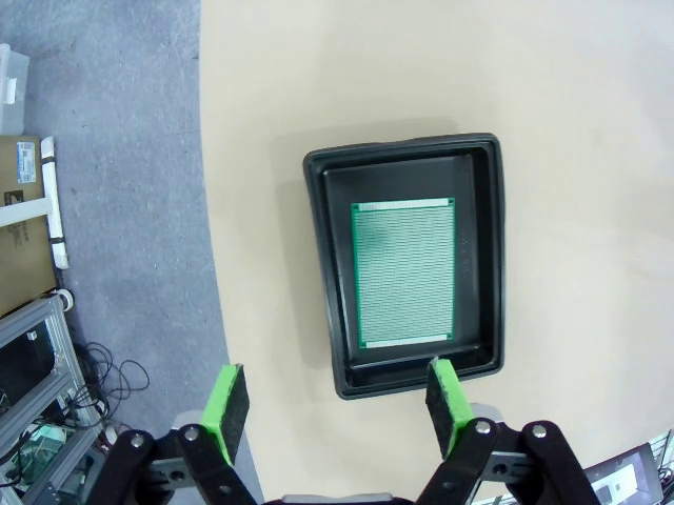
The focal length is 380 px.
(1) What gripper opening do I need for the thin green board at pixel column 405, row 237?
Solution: A gripper closing on the thin green board at pixel column 405, row 237 needs an opening of about 7.9 cm.
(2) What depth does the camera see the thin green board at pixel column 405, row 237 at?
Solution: The depth of the thin green board at pixel column 405, row 237 is 28.4 cm.
